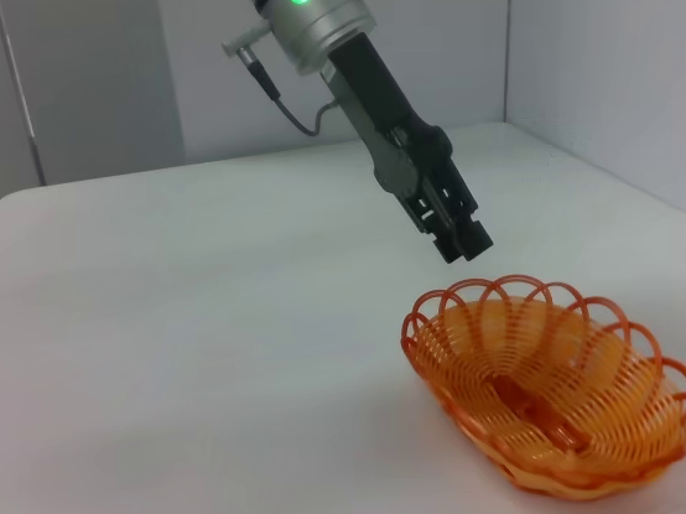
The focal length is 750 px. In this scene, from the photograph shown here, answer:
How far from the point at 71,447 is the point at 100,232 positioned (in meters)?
0.318

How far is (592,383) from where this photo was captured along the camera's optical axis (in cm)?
41.5

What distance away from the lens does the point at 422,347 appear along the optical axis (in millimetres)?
444

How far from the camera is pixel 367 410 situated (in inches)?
17.06

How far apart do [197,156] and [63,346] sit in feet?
1.339

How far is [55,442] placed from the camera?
432mm

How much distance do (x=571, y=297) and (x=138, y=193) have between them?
1.544 ft

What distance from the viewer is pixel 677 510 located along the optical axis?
13.76 inches

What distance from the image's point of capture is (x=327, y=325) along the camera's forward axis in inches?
20.61

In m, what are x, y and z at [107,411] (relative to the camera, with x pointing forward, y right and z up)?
(0.454, -0.140, -0.092)

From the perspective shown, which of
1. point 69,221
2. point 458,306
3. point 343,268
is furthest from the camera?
point 69,221

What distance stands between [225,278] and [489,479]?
29.6 centimetres

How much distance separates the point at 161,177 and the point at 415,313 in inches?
18.65

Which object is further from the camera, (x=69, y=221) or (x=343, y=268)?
(x=69, y=221)

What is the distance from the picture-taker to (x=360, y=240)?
64.6 centimetres

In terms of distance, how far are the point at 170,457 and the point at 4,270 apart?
0.317 meters

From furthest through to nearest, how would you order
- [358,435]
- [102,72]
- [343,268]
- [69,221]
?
[102,72] → [69,221] → [343,268] → [358,435]

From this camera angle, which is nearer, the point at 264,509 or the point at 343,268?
the point at 264,509

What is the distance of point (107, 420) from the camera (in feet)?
1.463

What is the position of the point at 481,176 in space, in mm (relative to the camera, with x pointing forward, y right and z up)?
(767, 142, 83)

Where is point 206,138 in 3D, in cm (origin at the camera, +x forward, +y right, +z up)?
(88.4, -16.0, 14.0)

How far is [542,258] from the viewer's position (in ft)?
1.940
